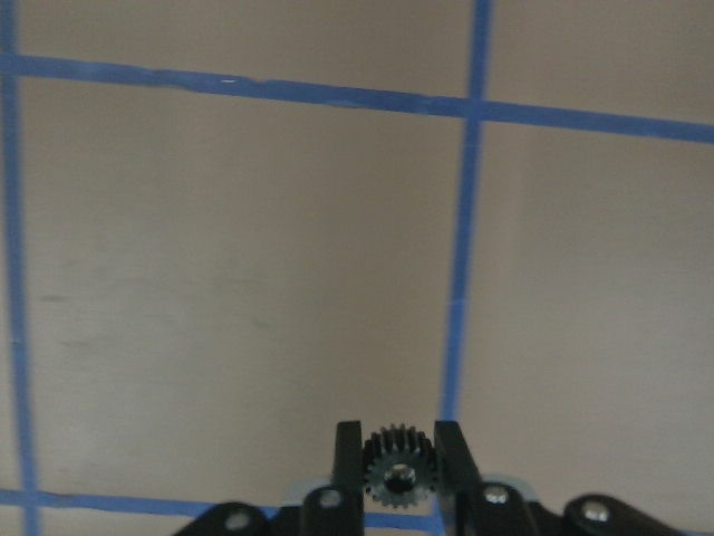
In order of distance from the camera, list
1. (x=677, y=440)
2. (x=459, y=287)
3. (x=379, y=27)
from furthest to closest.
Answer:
(x=677, y=440) → (x=459, y=287) → (x=379, y=27)

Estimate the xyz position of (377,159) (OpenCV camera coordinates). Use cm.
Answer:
(0.7, -5.5, 27.0)

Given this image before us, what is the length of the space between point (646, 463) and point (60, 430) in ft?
1.117

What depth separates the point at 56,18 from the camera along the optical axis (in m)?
0.254

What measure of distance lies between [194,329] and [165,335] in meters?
0.016

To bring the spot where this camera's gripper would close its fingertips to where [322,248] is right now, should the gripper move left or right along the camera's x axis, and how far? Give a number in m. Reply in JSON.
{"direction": "left", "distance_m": 0.033}

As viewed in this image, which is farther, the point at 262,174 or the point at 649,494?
the point at 649,494

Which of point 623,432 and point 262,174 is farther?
point 623,432

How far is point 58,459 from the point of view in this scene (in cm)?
29.3

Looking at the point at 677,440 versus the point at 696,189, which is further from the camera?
the point at 677,440

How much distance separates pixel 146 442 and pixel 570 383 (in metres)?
0.244

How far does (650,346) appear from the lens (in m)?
0.293

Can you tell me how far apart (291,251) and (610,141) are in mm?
179

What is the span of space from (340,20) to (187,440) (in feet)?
0.793

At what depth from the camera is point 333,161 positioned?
26.9 centimetres

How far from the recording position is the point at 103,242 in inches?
10.75

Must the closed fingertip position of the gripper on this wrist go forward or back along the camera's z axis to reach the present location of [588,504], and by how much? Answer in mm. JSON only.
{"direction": "back", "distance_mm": 53}

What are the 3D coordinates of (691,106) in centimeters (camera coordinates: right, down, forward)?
(17.2, -8.3, 27.0)

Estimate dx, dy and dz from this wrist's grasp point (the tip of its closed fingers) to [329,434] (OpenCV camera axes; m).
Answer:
(-0.030, 0.038, 0.136)

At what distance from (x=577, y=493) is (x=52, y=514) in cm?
30.9

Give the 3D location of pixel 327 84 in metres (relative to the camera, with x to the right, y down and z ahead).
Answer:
(-0.019, -0.092, 0.263)

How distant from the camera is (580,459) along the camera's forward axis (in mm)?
303

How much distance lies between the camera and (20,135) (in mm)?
262

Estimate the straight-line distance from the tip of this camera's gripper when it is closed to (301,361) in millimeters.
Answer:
136

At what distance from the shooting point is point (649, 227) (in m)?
0.281

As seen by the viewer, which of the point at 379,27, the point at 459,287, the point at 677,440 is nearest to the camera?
the point at 379,27

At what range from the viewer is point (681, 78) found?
26.7 cm
